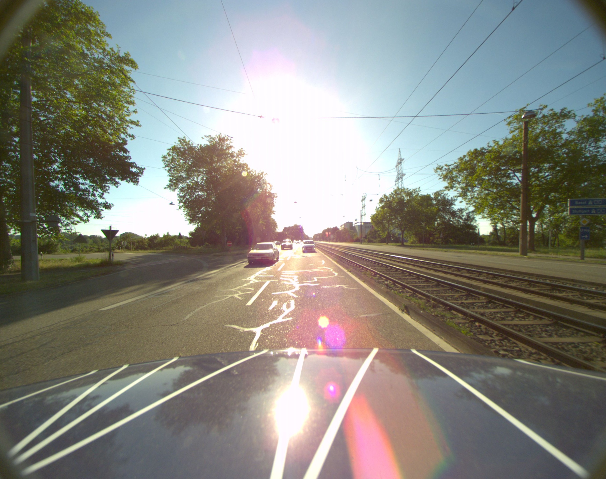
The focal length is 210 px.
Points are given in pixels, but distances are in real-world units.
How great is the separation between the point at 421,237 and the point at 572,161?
187ft

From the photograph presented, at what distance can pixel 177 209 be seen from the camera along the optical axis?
3470cm

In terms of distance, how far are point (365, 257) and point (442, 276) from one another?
354 inches

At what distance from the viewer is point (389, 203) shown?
1989 inches

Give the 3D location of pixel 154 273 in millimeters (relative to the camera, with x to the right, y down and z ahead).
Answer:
(-8829, 1866, 12580)

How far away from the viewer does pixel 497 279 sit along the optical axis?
8.41 m

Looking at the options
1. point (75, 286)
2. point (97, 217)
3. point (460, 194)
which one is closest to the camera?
point (75, 286)

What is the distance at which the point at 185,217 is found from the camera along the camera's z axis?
115ft

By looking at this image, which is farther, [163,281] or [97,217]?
[97,217]

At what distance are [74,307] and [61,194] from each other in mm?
10881

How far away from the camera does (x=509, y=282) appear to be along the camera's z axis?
791cm

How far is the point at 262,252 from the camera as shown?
14164 millimetres

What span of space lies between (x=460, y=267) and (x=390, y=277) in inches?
193

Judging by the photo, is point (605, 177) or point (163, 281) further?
point (605, 177)

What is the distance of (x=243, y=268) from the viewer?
13.3 m

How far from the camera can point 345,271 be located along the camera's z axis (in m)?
10.6

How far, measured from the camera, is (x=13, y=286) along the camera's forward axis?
29.8 ft

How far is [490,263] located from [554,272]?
382cm

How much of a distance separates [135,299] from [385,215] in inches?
2187

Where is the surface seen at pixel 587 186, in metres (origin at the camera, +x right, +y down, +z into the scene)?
(21.98, -4.26, 16.53)

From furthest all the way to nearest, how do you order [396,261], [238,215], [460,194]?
[238,215] > [460,194] > [396,261]

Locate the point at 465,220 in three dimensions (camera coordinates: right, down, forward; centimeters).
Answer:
(4304, -568, 5668)

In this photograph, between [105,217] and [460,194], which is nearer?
[105,217]
